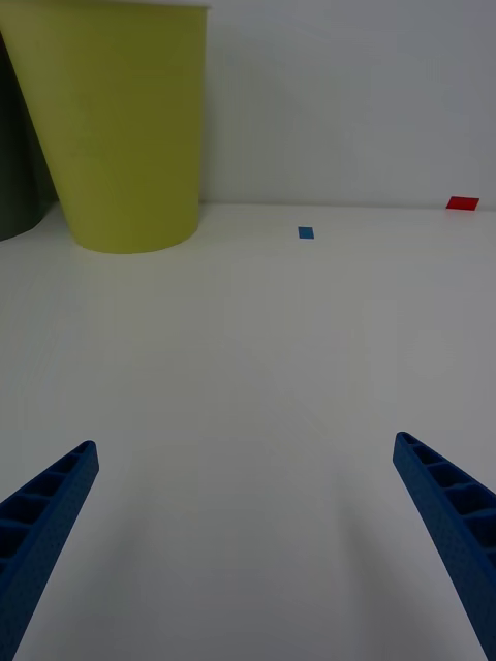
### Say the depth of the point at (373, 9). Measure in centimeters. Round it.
Around 45cm.

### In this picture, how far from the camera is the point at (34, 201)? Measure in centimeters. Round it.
It's roughly 52cm from the lens.

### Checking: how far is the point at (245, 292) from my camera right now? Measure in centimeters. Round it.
39cm.

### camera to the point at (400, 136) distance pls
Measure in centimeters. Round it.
About 53cm from the camera.

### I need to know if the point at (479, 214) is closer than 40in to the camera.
yes

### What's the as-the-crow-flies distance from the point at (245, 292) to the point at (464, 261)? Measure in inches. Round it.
approx 10in

